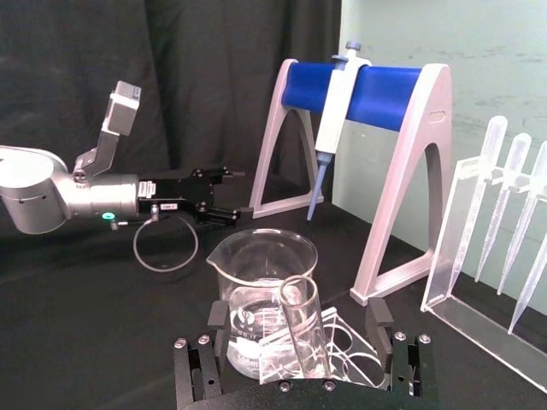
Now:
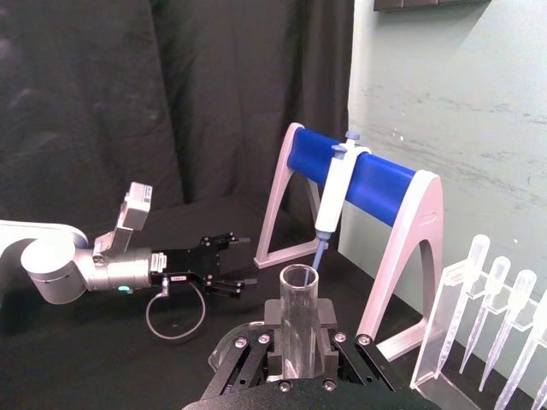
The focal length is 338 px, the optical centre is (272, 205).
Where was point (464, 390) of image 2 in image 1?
[478, 308]
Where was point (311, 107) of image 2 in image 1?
hidden
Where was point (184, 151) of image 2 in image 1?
[170, 112]
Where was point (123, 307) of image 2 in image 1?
[109, 252]
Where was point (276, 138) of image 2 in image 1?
[265, 104]
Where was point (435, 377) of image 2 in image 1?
[446, 299]
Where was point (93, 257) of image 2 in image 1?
[74, 175]
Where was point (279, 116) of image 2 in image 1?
[268, 79]
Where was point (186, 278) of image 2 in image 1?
[177, 206]
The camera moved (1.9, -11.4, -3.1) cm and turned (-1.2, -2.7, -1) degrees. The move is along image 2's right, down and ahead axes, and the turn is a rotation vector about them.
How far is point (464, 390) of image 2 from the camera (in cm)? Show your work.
Same point in image 1: (478, 308)
Lens distortion: small
With the camera's turn undone = (478, 308) rotated by (1.2, 2.7, 1) degrees = (497, 307)
Disparity in y = 307 − 390 = -83 px
Pixels from centre = 307 − 205 = 102 px
Depth = (focal length × move down − pixels from centre × move ahead) ÷ disparity = (338 × (-11.4) − 102 × (-3.1)) ÷ (-83) = (-3853.2 − (-316.2)) ÷ (-83) = -3537 ÷ (-83) = 42.6 cm
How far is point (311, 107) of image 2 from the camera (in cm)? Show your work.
Same point in image 1: hidden, so can't triangulate
Estimated depth ≈ 92.9 cm
